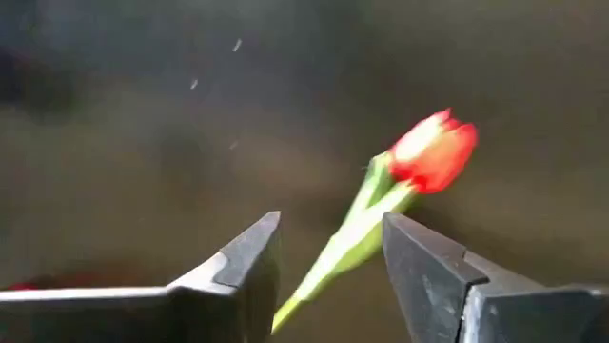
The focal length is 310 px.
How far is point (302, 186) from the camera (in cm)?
22.9
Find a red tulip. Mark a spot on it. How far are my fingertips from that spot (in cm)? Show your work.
Where the fingertips would meet: pixel (340, 224), depth: about 10.9 cm
Red tulip: pixel (430, 153), depth: about 19.0 cm
Ahead = object depth - fingertip depth = 19.0 - 10.9 = 8.1 cm
Right of the fingertips: about 6.3 cm
Down from the fingertips: about -2.9 cm
Straight-line distance = sqrt(ahead^2 + right^2 + down^2) = sqrt(8.1^2 + 6.3^2 + (-2.9)^2) = 10.7 cm
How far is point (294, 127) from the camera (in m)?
0.23
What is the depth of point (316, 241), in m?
0.23
